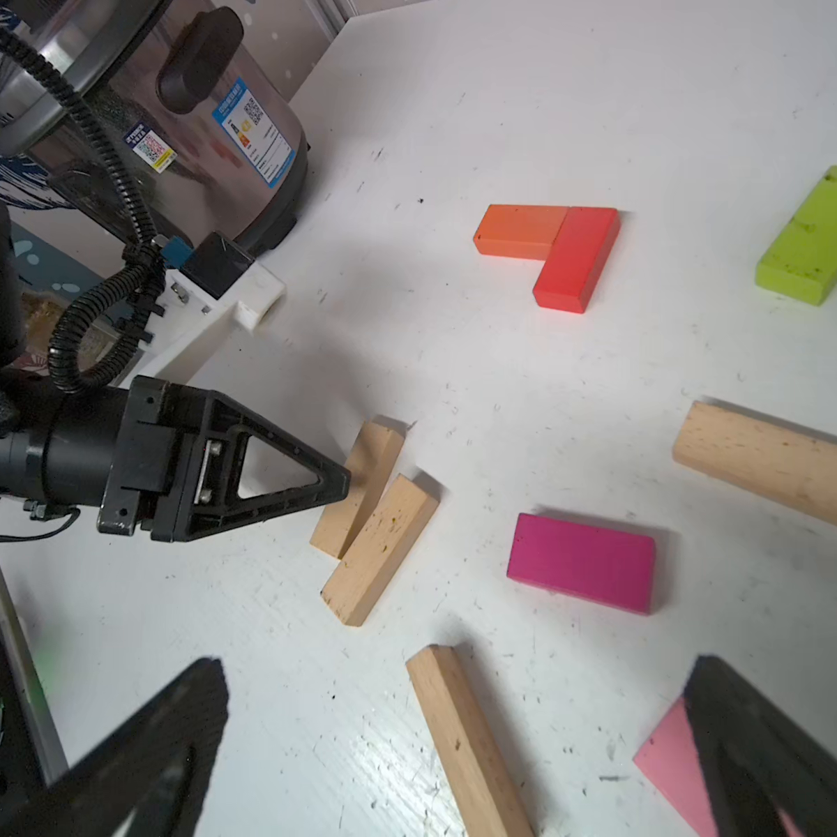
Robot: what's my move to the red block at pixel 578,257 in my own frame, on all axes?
68 mm right, then 42 mm up, then 218 mm forward

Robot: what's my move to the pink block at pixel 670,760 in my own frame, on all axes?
74 mm right, then 87 mm down, then 34 mm forward

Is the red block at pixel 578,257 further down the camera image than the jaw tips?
No

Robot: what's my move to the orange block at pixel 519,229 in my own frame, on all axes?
38 mm right, then 52 mm up, then 256 mm forward

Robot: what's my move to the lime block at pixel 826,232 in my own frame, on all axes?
167 mm right, then 61 mm up, then 165 mm forward

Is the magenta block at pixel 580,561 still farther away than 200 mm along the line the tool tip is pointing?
No

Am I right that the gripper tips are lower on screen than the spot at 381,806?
No

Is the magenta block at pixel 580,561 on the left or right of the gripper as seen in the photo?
Right

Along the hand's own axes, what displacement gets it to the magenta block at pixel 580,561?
52 mm right, then 57 mm down, then 94 mm forward

